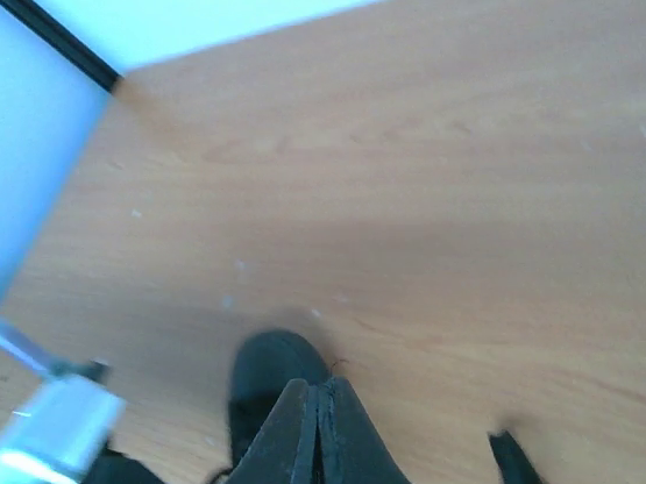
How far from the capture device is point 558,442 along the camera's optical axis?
26.1 cm

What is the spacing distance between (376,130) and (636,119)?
8.08 inches

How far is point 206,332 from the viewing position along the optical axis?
0.425m

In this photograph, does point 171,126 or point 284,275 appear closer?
point 284,275

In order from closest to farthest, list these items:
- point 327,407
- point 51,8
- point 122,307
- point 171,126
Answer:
point 327,407 → point 122,307 → point 171,126 → point 51,8

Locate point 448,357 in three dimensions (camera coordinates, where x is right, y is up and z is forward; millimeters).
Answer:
(85, -79, 311)

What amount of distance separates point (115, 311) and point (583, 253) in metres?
0.456

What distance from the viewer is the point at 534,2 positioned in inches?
16.31

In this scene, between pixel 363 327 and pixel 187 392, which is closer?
pixel 363 327

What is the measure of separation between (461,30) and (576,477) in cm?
38.5

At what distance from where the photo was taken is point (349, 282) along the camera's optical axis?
376 millimetres

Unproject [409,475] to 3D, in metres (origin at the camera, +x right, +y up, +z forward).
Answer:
(0.055, -0.149, 0.291)

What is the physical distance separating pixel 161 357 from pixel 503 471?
1.031 feet

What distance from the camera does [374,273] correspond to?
368mm

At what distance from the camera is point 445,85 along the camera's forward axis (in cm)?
42.1

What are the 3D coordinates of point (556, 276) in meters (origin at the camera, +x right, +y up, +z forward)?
(0.154, -0.023, 0.301)

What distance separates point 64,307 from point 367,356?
0.413 meters

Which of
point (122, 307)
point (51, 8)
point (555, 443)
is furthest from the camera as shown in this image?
point (51, 8)

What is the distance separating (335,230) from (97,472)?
0.850 feet

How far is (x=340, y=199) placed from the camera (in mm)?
420

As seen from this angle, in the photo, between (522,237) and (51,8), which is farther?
(51,8)

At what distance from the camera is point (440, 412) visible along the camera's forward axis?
29.8 cm

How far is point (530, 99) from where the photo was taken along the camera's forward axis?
0.371m
